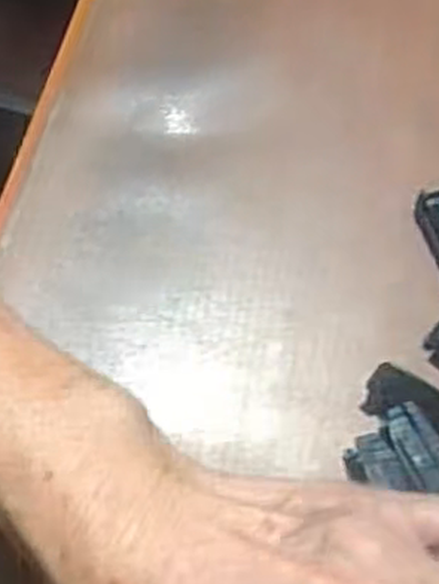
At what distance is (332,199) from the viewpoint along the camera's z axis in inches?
16.93

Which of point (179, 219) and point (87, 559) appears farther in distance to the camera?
point (179, 219)

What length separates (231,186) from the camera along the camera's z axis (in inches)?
16.76

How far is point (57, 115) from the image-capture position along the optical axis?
0.43 m

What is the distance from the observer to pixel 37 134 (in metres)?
0.43

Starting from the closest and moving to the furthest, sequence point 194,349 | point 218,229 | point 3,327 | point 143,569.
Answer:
point 143,569 < point 3,327 < point 194,349 < point 218,229

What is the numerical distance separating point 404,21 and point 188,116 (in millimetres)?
135

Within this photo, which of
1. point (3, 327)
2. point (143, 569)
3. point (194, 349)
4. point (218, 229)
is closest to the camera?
point (143, 569)

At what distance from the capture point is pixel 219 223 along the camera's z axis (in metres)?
0.41

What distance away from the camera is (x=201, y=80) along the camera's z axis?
0.45 metres

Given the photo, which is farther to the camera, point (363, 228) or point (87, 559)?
point (363, 228)

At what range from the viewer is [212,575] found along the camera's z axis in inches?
8.89

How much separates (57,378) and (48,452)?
2.5 centimetres

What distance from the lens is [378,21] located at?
18.89 inches

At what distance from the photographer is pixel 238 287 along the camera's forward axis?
0.40 metres

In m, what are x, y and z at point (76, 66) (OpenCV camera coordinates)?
(-0.073, -0.115, 0.451)

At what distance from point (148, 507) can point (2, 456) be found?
0.04 meters

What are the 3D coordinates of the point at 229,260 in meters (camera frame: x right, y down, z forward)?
(0.004, -0.014, 0.403)

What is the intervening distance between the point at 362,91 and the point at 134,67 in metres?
0.12

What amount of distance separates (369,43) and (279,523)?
30.8 centimetres

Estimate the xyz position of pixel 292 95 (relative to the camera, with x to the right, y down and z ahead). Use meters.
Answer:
(0.036, -0.097, 0.448)

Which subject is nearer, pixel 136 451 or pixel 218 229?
pixel 136 451

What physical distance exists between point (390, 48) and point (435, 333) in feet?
0.55
